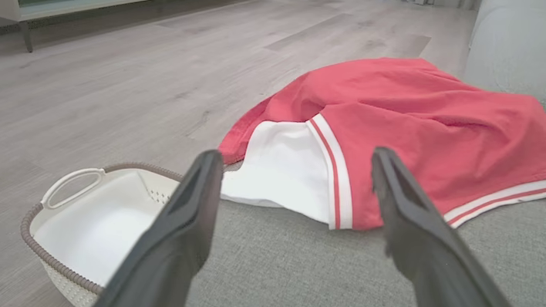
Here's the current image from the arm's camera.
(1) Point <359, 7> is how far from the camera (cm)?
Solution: Approximately 306.0 cm.
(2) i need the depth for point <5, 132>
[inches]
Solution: Roughly 43.1 in.
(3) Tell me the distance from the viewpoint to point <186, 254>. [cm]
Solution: Maybe 7.8 cm.
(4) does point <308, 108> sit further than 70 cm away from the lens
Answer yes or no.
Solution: no
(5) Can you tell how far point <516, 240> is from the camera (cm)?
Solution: It's 27.2 cm away.
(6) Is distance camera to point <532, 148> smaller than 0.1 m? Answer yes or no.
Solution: no
